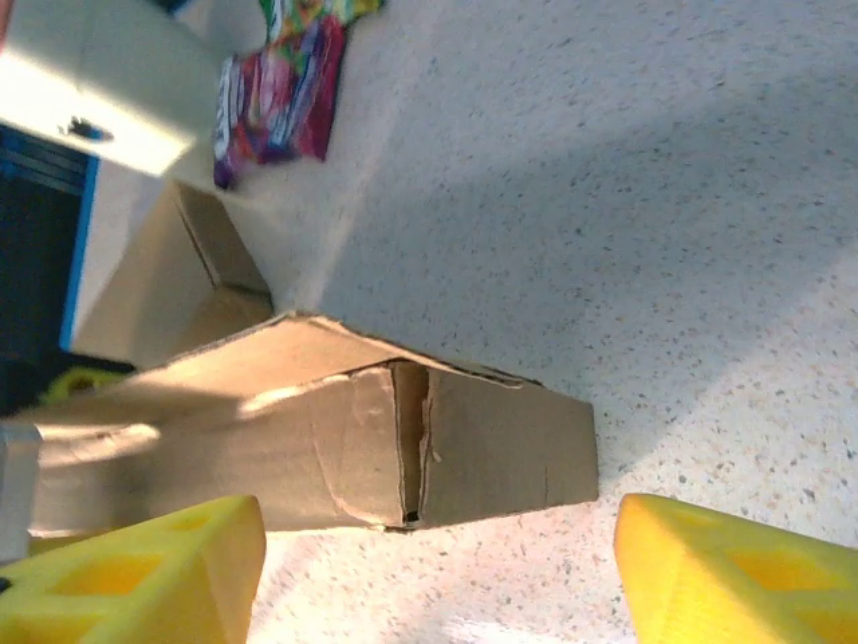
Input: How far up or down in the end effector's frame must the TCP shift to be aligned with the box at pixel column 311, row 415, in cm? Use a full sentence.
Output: For the arm to point straight at the box at pixel column 311, row 415, its up/down shift in the gripper frame is 3.1 centimetres down.
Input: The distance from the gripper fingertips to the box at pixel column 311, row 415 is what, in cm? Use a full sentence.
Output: Measured at the fingertips, my distance to the box at pixel column 311, row 415 is 9.1 centimetres.
